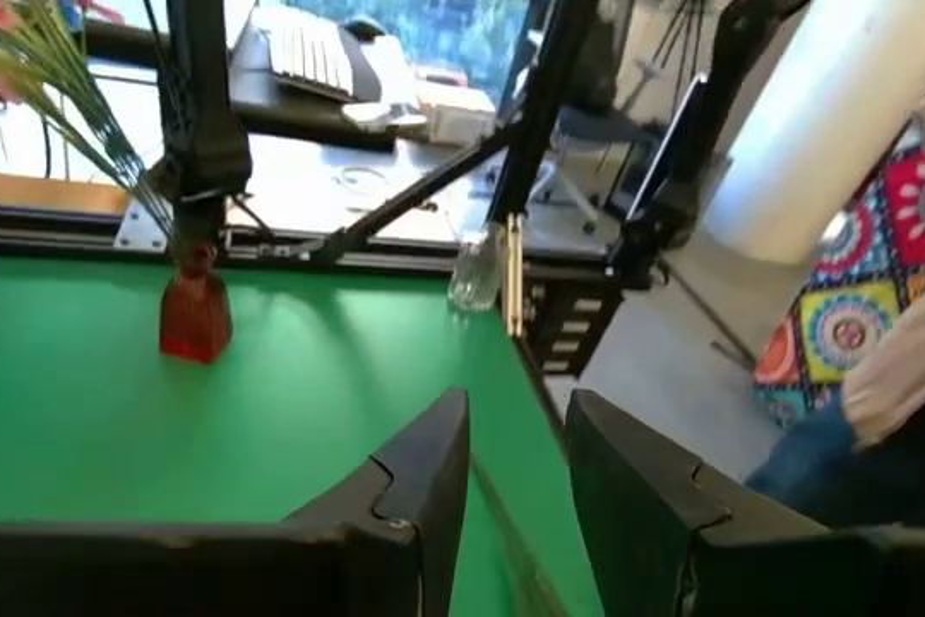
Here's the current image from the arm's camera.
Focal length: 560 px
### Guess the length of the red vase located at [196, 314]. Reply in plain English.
At full length, the red vase located at [196, 314] measures close to 112 millimetres.

